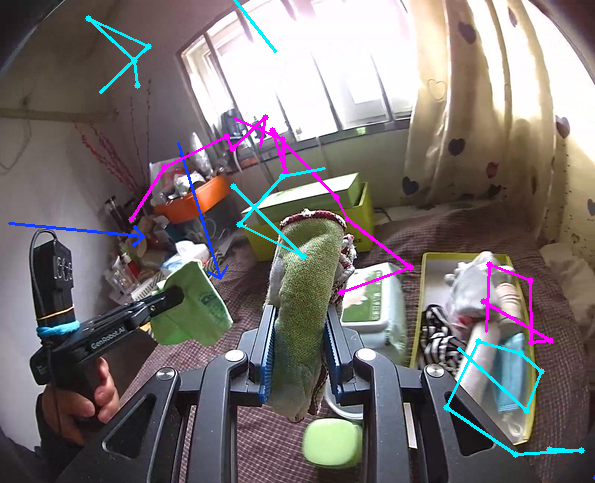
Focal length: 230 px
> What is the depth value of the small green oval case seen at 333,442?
Estimated at 14.6cm.
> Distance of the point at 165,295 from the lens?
It's about 19.1cm away.
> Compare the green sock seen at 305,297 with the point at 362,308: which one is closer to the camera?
The green sock seen at 305,297 sits closer.
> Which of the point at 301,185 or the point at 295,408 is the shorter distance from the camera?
The point at 295,408, by the look of it.
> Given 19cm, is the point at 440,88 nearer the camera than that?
no
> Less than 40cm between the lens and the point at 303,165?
no
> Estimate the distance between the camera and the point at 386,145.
Close to 49.9cm.
